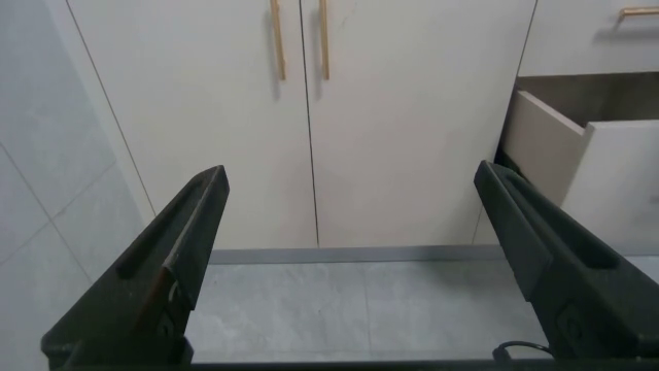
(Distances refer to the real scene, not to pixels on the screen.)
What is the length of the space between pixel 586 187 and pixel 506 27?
0.31 metres

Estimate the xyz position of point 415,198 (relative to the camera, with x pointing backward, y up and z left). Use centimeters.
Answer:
(-80.4, -1.9, -21.6)

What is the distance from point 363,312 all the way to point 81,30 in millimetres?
846

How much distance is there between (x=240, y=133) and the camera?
0.70m

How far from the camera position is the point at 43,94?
21.75 inches

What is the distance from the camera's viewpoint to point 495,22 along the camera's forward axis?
22.65 inches

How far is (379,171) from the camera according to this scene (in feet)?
2.49

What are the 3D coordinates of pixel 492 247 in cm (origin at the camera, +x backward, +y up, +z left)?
(-94.5, -16.4, -47.6)

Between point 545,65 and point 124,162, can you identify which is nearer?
point 545,65

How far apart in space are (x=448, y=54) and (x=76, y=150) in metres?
0.71

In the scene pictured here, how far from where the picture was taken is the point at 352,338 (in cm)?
81.4

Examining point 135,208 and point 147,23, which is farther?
point 135,208

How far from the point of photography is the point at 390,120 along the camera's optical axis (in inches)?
26.91

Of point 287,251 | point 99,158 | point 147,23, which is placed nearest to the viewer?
point 147,23

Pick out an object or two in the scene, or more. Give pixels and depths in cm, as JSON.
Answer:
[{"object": "cabinet doors", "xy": [299, 93], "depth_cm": 64.8}]

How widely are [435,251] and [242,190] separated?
573 mm

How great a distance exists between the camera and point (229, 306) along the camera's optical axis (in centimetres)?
89.6

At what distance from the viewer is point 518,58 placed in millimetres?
612
